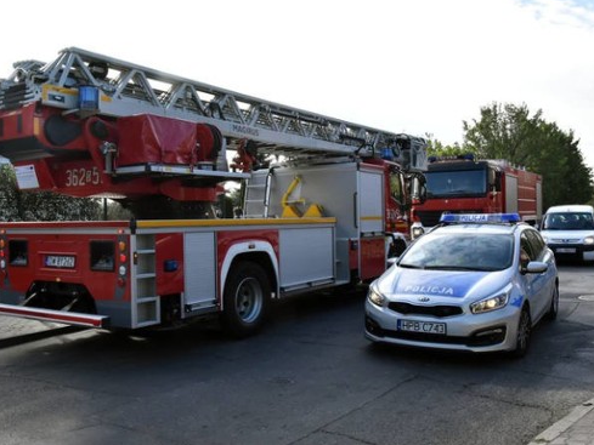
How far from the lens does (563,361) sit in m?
6.89

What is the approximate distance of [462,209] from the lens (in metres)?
18.4

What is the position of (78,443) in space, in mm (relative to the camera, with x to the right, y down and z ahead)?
(-1615, 1632, 4410)

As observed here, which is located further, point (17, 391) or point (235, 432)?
point (17, 391)

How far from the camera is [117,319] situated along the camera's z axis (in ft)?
21.4

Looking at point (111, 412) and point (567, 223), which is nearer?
point (111, 412)

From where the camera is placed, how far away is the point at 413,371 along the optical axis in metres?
6.37

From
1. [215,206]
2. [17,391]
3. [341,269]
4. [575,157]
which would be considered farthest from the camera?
[575,157]

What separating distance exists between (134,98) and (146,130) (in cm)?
63

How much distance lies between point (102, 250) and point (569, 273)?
13.6 meters

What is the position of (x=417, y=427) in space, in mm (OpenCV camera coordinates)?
(938, 1605, 4797)

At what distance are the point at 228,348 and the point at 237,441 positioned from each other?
3140mm

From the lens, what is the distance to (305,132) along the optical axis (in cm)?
1084

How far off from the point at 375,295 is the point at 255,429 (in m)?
2.82

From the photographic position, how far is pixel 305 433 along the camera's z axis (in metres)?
4.60

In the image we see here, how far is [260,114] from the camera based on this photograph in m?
9.78

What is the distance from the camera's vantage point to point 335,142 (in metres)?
11.7

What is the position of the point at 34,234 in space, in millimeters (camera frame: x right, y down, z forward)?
(-3267, 150, 7416)

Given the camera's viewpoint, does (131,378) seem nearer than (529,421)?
No

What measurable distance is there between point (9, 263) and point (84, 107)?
7.98 ft

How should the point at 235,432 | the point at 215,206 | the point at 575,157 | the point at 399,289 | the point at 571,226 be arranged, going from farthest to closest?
the point at 575,157 > the point at 571,226 > the point at 215,206 > the point at 399,289 > the point at 235,432

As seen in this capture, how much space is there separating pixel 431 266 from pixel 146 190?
3722 mm

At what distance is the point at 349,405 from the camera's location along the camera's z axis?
5.29m
